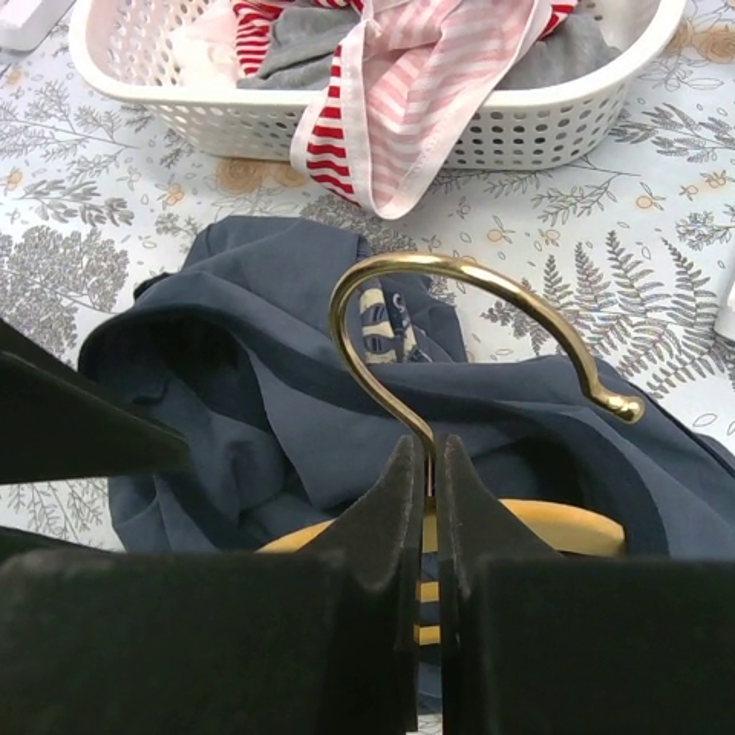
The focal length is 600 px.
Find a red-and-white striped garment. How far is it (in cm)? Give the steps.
Position in the image: (418, 65)
Opposite edges: (353, 30), (467, 120)
Span in the image = √((467 - 353)² + (120 - 30)²) = 145 px
Physical span ≈ 6.4 cm
Depth = focal length × physical span / span in the image = 600 × 6.4 / 145 = 26.5 cm
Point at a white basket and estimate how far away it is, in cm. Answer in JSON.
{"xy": [541, 129], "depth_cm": 31.5}
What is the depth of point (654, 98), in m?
0.369
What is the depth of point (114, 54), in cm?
37.6
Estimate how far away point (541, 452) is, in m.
0.236
